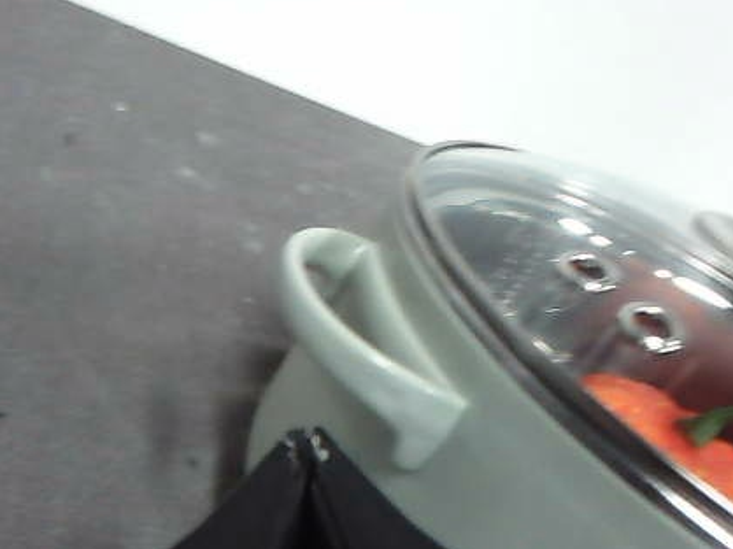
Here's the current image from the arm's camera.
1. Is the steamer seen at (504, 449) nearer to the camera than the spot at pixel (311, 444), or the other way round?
spot at pixel (311, 444)
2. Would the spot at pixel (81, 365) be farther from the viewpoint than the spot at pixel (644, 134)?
no
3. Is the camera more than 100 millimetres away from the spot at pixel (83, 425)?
yes
